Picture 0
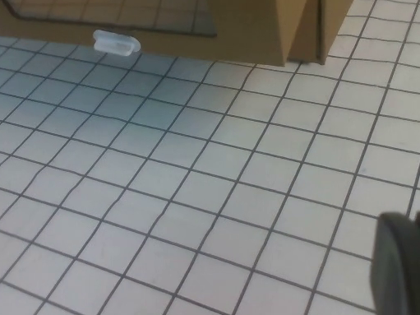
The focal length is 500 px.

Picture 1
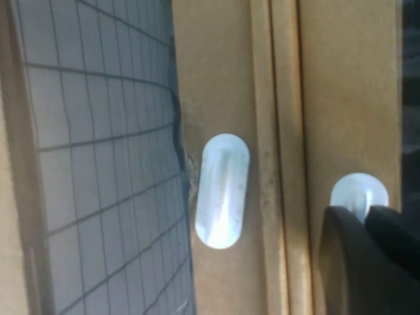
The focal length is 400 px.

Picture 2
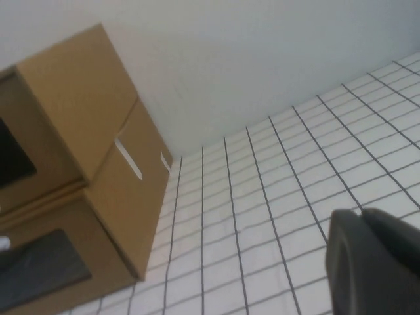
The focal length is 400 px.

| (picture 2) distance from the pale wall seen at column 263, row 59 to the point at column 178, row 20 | 166 millimeters. |
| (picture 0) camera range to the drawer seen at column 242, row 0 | 314 millimeters. |
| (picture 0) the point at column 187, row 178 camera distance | 455 millimeters. |
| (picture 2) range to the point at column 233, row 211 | 542 millimeters. |
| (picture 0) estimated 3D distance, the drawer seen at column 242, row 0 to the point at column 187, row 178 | 189 millimeters. |
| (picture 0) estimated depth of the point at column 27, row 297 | 398 millimeters. |
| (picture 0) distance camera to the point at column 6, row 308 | 396 millimeters. |
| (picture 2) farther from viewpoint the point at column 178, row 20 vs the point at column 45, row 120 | The point at column 178, row 20. |
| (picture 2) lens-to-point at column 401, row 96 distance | 600 millimeters. |
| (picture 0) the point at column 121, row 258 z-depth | 407 millimeters. |
